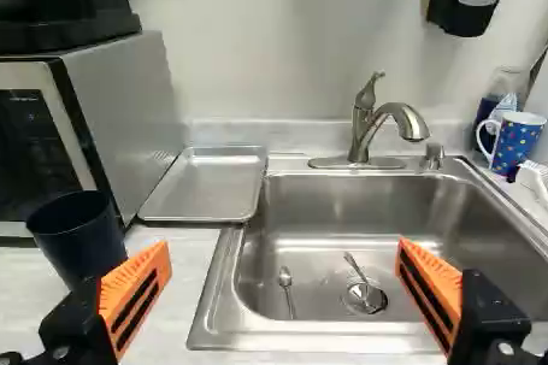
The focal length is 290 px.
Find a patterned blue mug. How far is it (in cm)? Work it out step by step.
Position in the image: (519, 128)
Opposite edges: (503, 114), (525, 157)
Size in the image = sqrt((525 - 503)**2 + (157 - 114)**2) = 48 px
True size ~ 11.7 cm
Distance from the camera = focal length * true size / size in the image = 290 * 11.7 / 48 = 70.7 cm
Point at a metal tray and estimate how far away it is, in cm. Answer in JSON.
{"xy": [212, 184], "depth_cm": 70.1}
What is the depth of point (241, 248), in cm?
52.6
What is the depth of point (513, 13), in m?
0.681
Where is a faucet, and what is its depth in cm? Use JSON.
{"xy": [367, 121], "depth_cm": 66.9}
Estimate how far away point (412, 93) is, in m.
0.788
